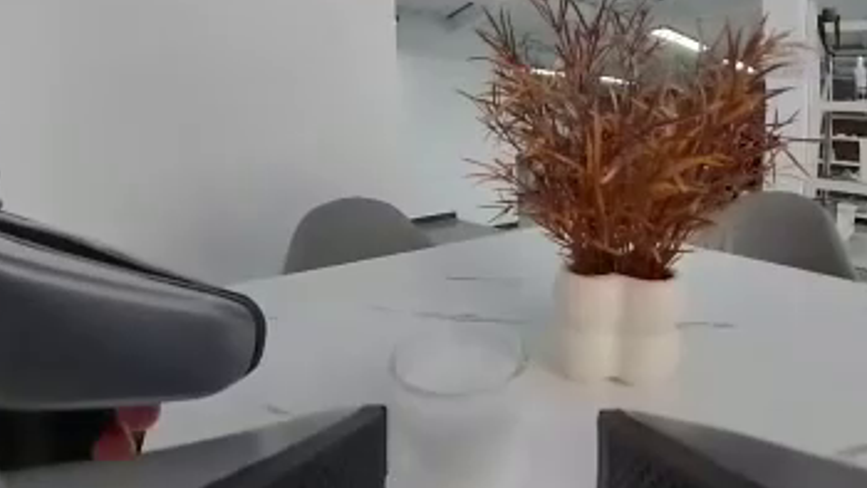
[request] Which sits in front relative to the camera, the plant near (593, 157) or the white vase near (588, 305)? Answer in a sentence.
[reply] That would be the plant.
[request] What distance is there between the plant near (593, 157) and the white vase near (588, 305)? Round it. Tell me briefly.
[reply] Roughly 10cm.
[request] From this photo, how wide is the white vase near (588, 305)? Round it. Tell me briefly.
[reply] About 4cm, judging by the image.
